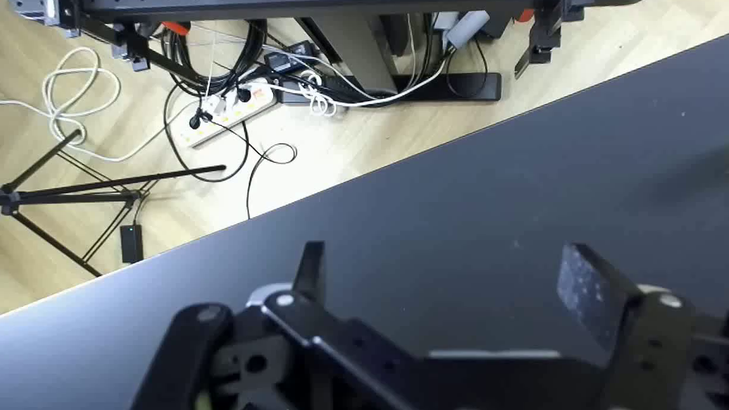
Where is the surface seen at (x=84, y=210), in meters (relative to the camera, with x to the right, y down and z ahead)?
(-0.924, 0.017, 1.445)

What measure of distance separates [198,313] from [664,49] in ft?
4.634

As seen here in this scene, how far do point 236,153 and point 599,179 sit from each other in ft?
3.752

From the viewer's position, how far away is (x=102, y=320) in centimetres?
52.2

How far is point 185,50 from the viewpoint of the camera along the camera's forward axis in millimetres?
1357

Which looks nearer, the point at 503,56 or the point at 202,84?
the point at 503,56

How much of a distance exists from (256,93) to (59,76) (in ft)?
2.448

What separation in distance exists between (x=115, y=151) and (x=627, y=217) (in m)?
1.519

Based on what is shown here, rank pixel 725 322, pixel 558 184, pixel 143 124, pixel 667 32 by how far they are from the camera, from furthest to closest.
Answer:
pixel 143 124, pixel 667 32, pixel 558 184, pixel 725 322

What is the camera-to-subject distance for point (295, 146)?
1334 millimetres

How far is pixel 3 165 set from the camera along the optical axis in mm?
1565

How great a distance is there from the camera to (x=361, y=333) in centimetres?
9.4

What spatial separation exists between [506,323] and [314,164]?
3.148 ft

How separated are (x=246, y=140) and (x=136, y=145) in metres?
0.399

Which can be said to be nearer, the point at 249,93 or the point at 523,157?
the point at 523,157

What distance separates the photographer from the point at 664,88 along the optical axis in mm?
412

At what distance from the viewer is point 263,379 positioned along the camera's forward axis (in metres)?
0.116

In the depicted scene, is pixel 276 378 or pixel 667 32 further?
pixel 667 32

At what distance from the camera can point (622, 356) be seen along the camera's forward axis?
0.087 metres

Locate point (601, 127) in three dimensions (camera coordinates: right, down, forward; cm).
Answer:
(22.9, -7.5, 42.2)

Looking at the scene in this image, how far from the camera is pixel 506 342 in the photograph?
0.443 metres

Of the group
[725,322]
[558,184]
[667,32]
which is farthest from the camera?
[667,32]

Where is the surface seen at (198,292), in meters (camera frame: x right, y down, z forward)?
(-0.190, 0.100, 0.498)
